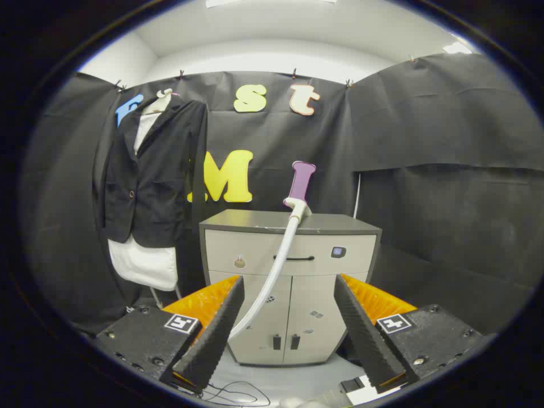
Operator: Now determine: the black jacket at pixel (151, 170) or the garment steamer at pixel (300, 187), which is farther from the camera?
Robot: garment steamer
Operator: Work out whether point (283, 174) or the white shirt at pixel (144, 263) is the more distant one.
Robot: point (283, 174)
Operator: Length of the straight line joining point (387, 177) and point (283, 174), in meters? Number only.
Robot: 0.541
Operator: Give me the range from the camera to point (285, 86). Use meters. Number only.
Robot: 0.924
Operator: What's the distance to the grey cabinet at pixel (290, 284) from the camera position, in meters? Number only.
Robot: 0.474
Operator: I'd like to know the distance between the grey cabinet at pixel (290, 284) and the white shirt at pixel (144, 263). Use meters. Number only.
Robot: 0.493
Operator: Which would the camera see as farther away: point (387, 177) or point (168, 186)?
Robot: point (387, 177)
